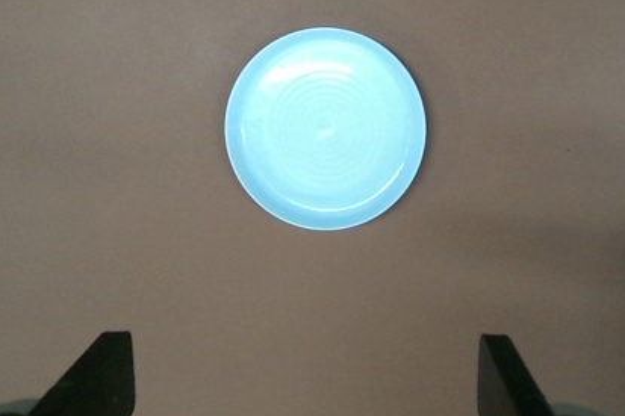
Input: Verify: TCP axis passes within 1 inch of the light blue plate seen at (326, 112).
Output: No
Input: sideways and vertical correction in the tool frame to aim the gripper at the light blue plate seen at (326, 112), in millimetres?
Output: Left: 6 millimetres and up: 59 millimetres
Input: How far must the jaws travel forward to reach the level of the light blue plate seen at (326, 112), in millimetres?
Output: ~393 millimetres
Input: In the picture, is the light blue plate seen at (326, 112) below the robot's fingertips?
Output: No
